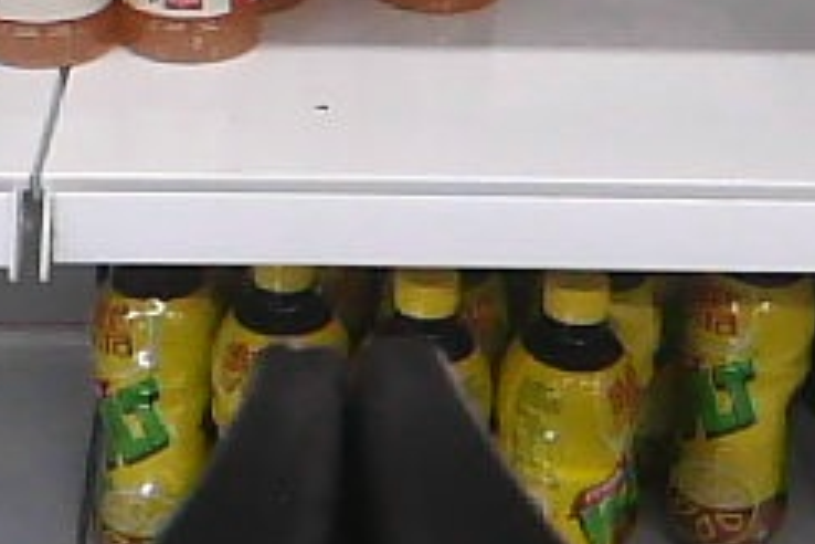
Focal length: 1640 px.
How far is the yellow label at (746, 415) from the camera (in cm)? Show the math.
Actual size ≈ 5.5 cm
Endpoints: (683, 403), (787, 423)
Size in pixels = √((787 - 683)² + (423 - 403)²) = 106 px
Depth = focal length × actual size / size in pixels = 1640 × 5.5 / 106 = 85.1 cm
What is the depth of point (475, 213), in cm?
63.3
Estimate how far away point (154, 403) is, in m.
0.806
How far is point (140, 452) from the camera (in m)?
0.818
